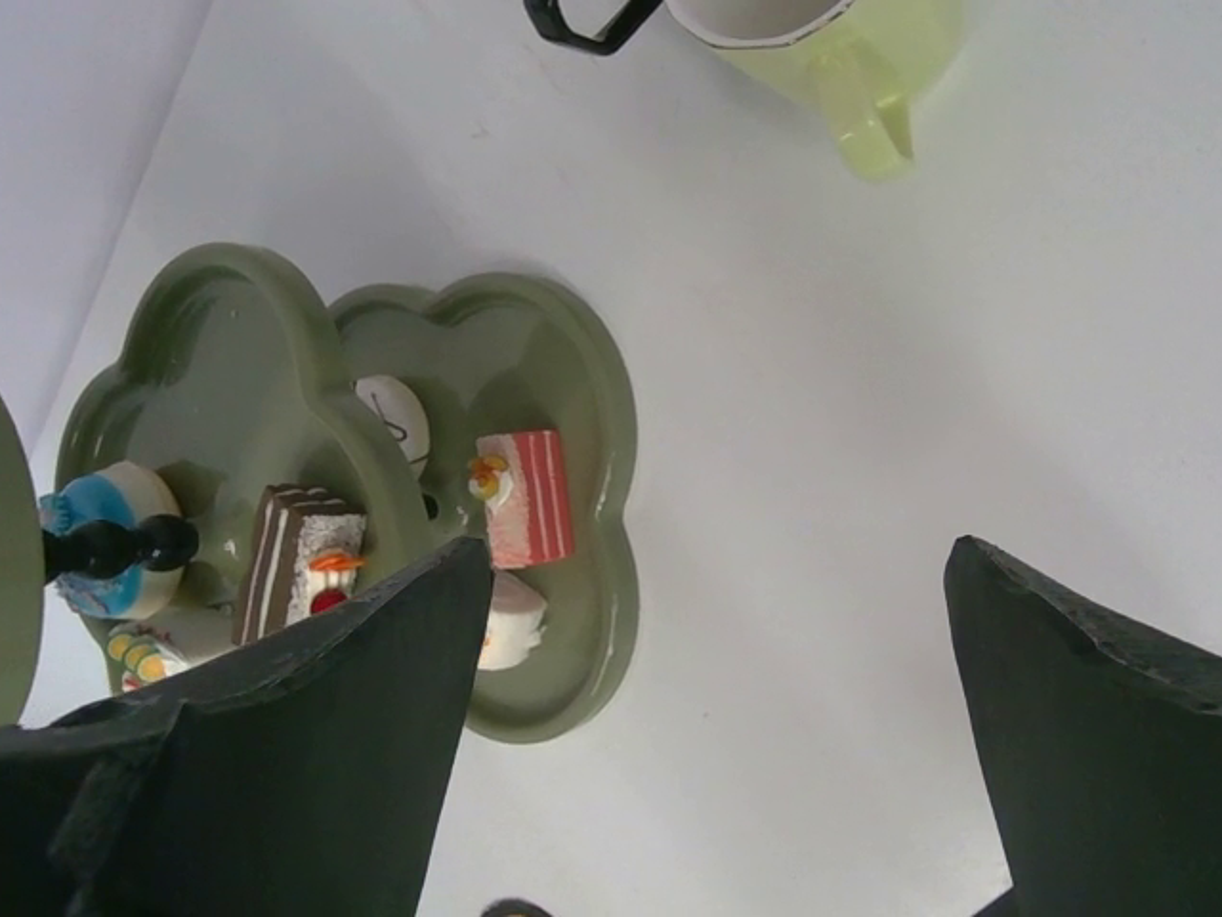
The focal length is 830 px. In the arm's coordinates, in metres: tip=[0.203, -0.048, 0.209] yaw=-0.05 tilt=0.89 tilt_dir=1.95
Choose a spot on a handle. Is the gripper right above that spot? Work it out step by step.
Handle: at (566, 37)
Where the gripper would land: (957, 453)
Gap right in the picture ≈ -0.133 m
Gap up in the picture ≈ 0.158 m
Picture right, in the arm's axes = (cos(yaw), sin(yaw)) = (cos(-0.05), sin(-0.05)) = (0.999, -0.050)
Picture up, in the arm's axes = (-sin(yaw), cos(yaw)) = (0.050, 0.999)
Move = gap right * picture right + gap up * picture up = -0.133 * (0.999, -0.050) + 0.158 * (0.050, 0.999) = (-0.125, 0.164) m
Goal = tip + move = (0.203, -0.048) + (-0.125, 0.164) = (0.078, 0.116) m
Length of the move = sqrt((-0.125)^2 + 0.164^2) = 0.206 m
Lined up (within 0.02 m)? 0.206 >= 0.02, so no
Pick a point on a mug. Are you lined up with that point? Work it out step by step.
Mug: at (846, 56)
Where the gripper would land: (957, 453)
Gap right in the picture ≈ -0.017 m
Gap up in the picture ≈ 0.127 m
Picture right, in the arm's axes = (cos(yaw), sin(yaw)) = (cos(-0.05), sin(-0.05)) = (0.999, -0.050)
Picture up, in the arm's axes = (-sin(yaw), cos(yaw)) = (0.050, 0.999)
Move = gap right * picture right + gap up * picture up = -0.017 * (0.999, -0.050) + 0.127 * (0.050, 0.999) = (-0.011, 0.128) m
Goal = tip + move = (0.203, -0.048) + (-0.011, 0.128) = (0.192, 0.080) m
Length of the move = sqrt((-0.011)^2 + 0.128^2) = 0.128 m
Lined up (within 0.02 m)? 0.128 >= 0.02, so no
